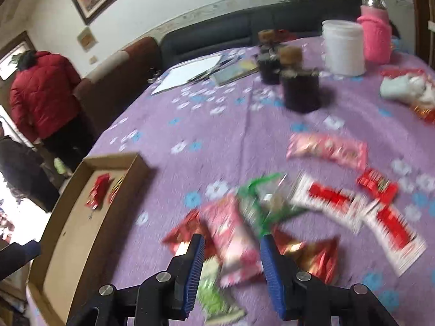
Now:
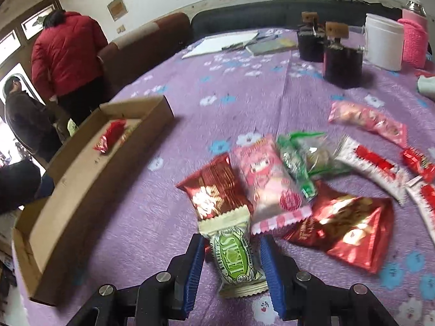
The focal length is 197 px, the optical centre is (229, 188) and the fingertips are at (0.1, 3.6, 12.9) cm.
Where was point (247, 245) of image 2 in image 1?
[218, 289]
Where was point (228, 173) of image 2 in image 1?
[200, 229]
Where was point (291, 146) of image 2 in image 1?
[250, 196]
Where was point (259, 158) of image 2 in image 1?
[223, 219]
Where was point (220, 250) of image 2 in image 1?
[200, 292]
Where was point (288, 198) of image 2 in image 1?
[247, 255]
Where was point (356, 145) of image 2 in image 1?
[311, 182]
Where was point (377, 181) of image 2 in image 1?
[330, 217]
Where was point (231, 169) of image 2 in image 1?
[202, 226]
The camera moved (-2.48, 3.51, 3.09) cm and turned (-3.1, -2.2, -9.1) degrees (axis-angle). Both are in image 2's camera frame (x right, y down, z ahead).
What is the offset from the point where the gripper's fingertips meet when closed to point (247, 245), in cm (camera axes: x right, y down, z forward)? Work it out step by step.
In image 1: (218, 289)
Lens distortion: too large to triangulate
Depth: about 11.4 cm
Right of the camera = (x - centre x) * depth / focal length = (247 - 229) * 11.4 / 197 = 1.0 cm
Down from the camera = (y - centre y) * depth / focal length = (245 - 188) * 11.4 / 197 = 3.3 cm
Offset = (right, down, depth) - fingertips = (1.0, 3.3, 11.4) - (0.1, 3.6, 12.9) = (0.9, -0.3, -1.5) cm
Between the fingers? yes
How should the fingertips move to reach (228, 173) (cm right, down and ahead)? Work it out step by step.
In image 1: (200, 229)
Lens distortion: small
With the camera's turn undone = (200, 229) rotated by (3.1, 2.2, 9.1) degrees = (203, 213)
Shift in y = 213 - 173 = 40 px
Pixels from centre = 213 - 188 = 25 px
Depth = (focal length * move down - pixels from centre * move ahead) / shift = (197 * 3.51 - 25 * 3.09) / 40 = (691.47 - 77.25) / 40 = 614.22 / 40 = 15.4 cm
Right of the camera = (x - centre x) * depth / focal length = (228 - 229) * 15.4 / 197 = -0.1 cm
Down from the camera = (y - centre y) * depth / focal length = (173 - 188) * 15.4 / 197 = -1.2 cm
Offset = (right, down, depth) - fingertips = (-0.1, -1.2, 15.4) - (0.1, 3.6, 12.9) = (-0.2, -4.8, 2.5) cm
Between the fingers? no
